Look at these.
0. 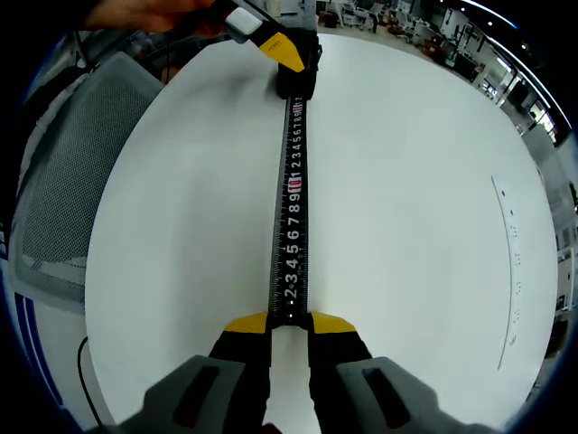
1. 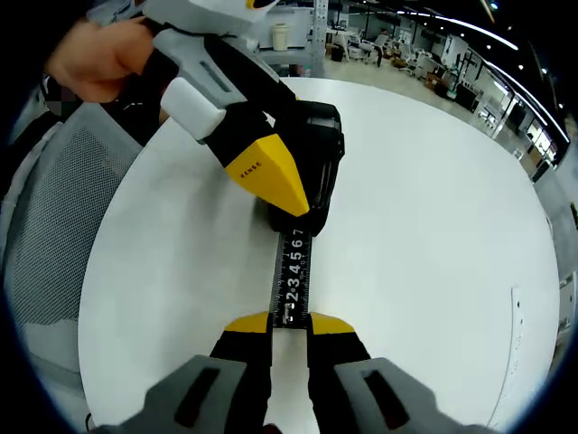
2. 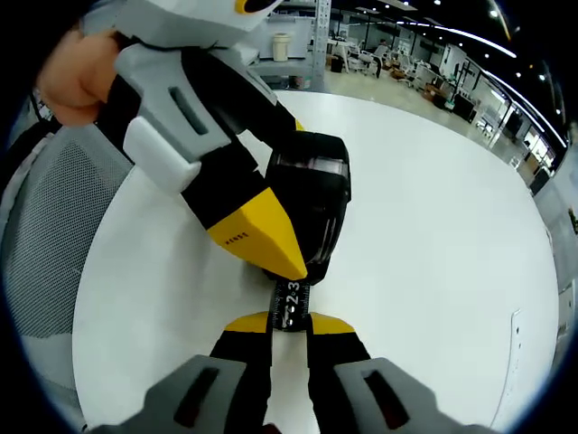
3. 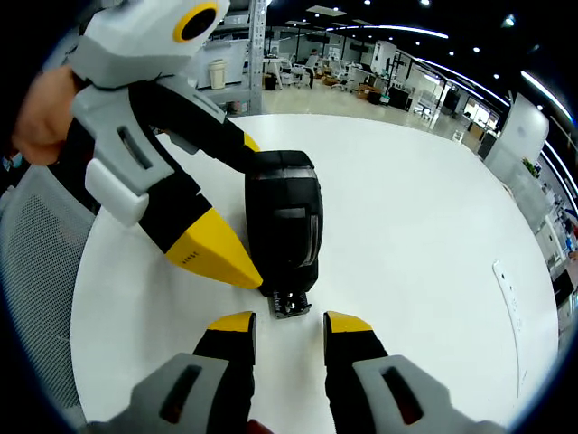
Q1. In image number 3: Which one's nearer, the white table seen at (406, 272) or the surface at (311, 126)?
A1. white table seen at (406, 272)

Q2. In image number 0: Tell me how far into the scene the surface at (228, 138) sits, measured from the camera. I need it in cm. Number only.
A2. 18.2

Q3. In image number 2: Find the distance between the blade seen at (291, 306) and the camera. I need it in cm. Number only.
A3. 11.2

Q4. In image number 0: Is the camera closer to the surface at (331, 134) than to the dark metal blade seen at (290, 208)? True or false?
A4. false

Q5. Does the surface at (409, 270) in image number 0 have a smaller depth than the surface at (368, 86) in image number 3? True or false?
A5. true

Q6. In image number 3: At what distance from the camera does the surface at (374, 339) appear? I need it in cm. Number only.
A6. 7.1

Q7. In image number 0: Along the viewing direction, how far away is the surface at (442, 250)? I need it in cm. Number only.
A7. 14.2

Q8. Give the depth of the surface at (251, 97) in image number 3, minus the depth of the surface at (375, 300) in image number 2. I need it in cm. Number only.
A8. 57.5

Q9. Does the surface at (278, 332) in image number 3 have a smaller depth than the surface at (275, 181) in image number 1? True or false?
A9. false

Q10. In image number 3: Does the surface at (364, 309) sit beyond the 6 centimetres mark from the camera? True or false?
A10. true

